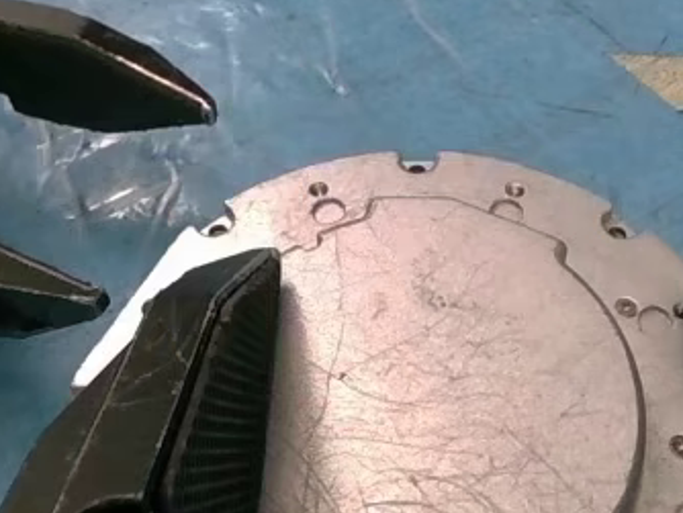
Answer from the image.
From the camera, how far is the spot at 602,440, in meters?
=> 0.089 meters or so.
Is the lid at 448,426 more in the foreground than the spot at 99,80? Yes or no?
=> Yes.
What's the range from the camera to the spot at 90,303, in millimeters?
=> It's 133 millimeters away.
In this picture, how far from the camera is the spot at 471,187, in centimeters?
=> 12.0 centimeters from the camera.
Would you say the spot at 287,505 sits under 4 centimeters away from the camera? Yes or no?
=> No.
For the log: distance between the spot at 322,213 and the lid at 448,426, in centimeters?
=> roughly 4.0 centimeters
